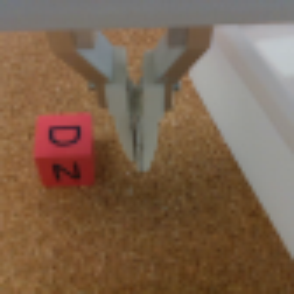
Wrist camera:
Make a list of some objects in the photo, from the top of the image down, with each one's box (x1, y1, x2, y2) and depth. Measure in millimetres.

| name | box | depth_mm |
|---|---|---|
| white plastic tray | [189, 24, 294, 259] | 186 |
| red letter cube | [35, 112, 94, 186] | 226 |

